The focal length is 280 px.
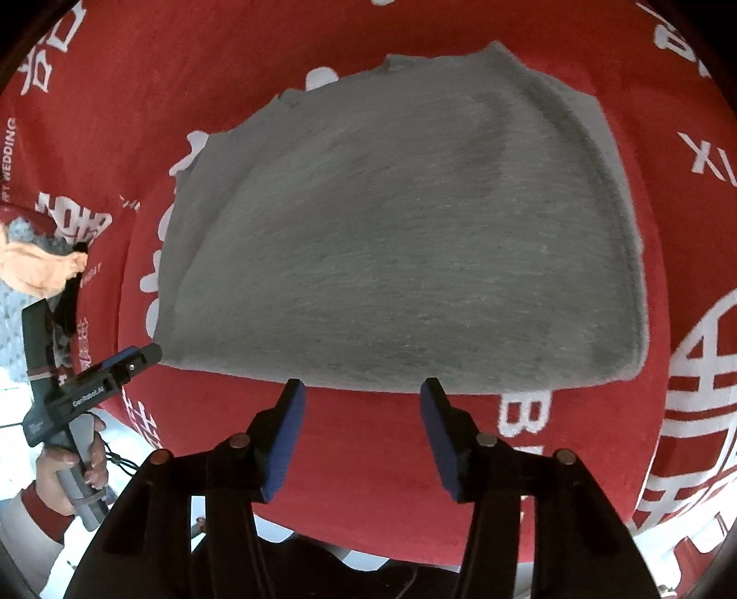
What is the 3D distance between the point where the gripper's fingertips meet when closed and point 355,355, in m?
0.049

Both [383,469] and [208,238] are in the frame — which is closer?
[383,469]

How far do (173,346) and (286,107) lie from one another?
10.68 inches

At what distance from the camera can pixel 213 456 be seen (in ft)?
0.223

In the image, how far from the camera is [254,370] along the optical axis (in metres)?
0.204

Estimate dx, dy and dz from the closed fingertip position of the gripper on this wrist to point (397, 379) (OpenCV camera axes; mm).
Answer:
(18, 3, 37)

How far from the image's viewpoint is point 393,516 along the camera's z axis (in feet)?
0.599

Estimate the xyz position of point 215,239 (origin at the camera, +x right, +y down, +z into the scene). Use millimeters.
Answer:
(-141, -70, 235)

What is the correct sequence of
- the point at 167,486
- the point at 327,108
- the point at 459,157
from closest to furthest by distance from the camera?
1. the point at 167,486
2. the point at 459,157
3. the point at 327,108

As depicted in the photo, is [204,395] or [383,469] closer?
[383,469]

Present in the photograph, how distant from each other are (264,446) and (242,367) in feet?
0.488

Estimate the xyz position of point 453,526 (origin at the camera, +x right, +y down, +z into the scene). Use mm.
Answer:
(67, 162, 165)

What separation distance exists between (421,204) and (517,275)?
7.4 centimetres

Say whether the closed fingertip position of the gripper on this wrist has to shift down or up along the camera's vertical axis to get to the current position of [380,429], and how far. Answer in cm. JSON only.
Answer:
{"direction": "down", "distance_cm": 4.3}

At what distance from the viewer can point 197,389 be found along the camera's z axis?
0.828 ft

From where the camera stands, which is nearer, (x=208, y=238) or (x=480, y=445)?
(x=480, y=445)

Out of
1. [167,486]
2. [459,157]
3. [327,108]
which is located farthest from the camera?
[327,108]

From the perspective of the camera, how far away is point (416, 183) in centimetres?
17.3

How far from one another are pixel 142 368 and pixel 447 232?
0.850ft

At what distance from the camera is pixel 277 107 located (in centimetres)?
22.4

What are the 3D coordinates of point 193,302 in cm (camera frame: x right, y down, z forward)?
(-16.6, -1.1, 23.9)

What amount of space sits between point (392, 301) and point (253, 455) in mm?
121

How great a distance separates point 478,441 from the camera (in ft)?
0.252

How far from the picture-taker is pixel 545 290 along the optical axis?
0.140 m

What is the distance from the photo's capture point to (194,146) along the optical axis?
28.9 centimetres

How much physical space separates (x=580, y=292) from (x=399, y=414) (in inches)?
5.47

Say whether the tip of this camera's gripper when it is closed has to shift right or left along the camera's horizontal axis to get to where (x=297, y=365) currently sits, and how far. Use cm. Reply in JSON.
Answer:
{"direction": "left", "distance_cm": 4.8}
